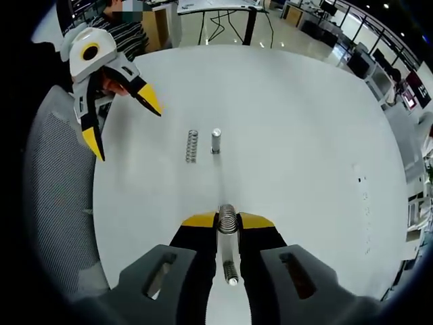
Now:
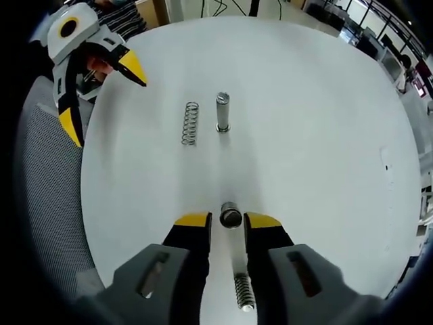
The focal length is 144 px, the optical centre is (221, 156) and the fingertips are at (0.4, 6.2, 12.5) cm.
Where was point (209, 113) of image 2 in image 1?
[206, 139]
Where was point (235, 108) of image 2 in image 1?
[228, 132]
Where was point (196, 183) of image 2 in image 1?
[196, 190]
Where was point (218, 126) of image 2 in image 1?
[212, 149]
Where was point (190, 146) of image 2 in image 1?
[192, 163]
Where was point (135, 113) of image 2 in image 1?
[147, 134]
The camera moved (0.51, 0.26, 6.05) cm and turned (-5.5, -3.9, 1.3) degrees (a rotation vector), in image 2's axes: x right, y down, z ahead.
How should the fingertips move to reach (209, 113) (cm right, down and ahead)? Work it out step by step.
Match in image 1: (206, 139)
Lens distortion: too large to triangulate
Estimated depth ≈ 17.9 cm
Right of the camera ≈ -1.6 cm
Down from the camera ≈ -5.6 cm
From the fingertips = (right, down, depth) - fingertips = (-1.6, -5.6, 17.9) - (0.4, 6.2, 12.5) = (-2.0, -11.8, 5.4) cm
Between the fingers? no
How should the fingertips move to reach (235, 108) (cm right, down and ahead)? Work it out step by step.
Match in image 1: (228, 132)
Lens distortion: too large to triangulate
Estimated depth ≈ 18.2 cm
Right of the camera ≈ 1.8 cm
Down from the camera ≈ -6.3 cm
From the fingertips = (right, down, depth) - fingertips = (1.8, -6.3, 18.2) - (0.4, 6.2, 12.5) = (1.4, -12.5, 5.7) cm
Between the fingers? no
